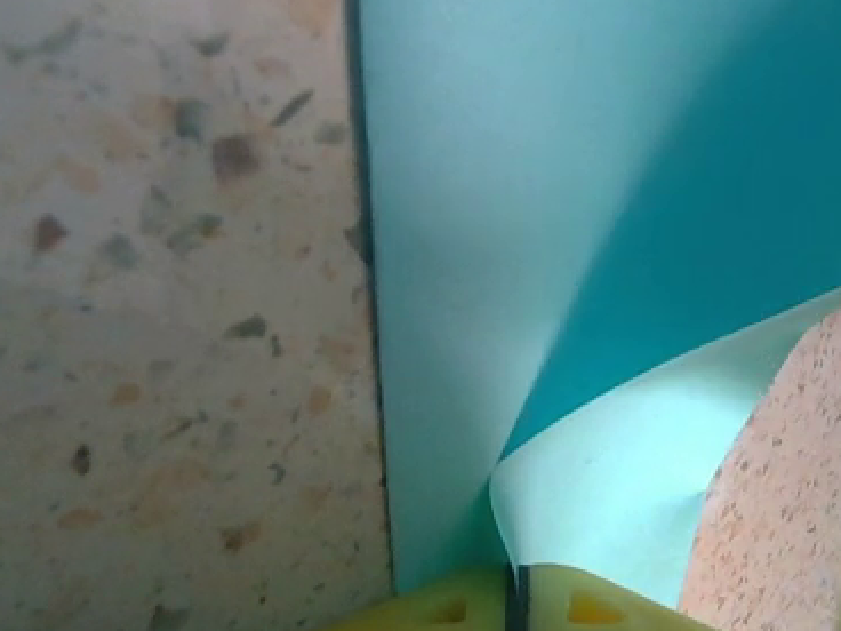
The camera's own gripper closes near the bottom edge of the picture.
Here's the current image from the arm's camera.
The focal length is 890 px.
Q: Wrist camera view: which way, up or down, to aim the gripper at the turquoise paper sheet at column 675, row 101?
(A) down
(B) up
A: (B)
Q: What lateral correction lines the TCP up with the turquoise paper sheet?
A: Right: 1.4 centimetres
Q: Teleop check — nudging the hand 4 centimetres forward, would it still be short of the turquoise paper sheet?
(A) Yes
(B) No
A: (B)
